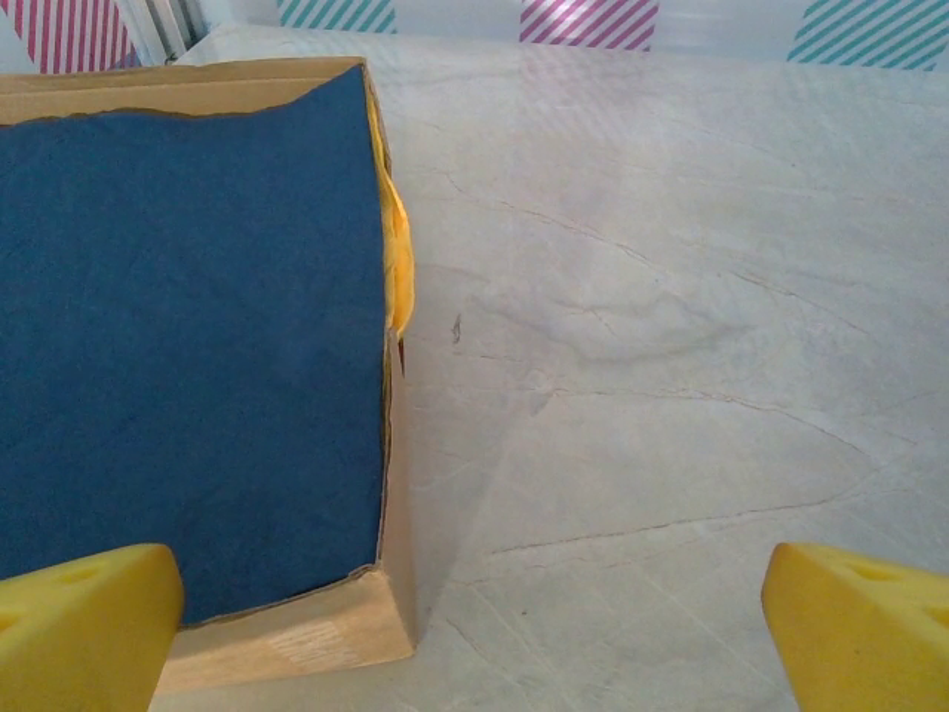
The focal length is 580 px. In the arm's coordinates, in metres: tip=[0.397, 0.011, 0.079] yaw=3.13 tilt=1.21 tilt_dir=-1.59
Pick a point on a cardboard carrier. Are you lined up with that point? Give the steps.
Cardboard carrier: at (358, 622)
Spot straight below the gripper: (466, 682)
Error right in the picture: about -0.022 m
Error up in the picture: about 0.004 m
Picture right, in the arm's axes = (cos(yaw), sin(yaw)) = (cos(3.13), sin(3.13)) = (-1.000, 0.012)
Picture up, in the arm's axes = (-sin(yaw), cos(yaw)) = (-0.012, -1.000)
Move = error right * picture right + error up * picture up = -0.022 * (-1.000, 0.012) + 0.004 * (-0.012, -1.000) = (0.022, -0.004) m
Goal = tip + move = (0.397, 0.011) + (0.022, -0.004) = (0.419, 0.007) m
Length of the move = sqrt(0.022^2 + (-0.004)^2) = 0.022 m
Lined up (within 0.02 m)? 0.022 >= 0.02, so no
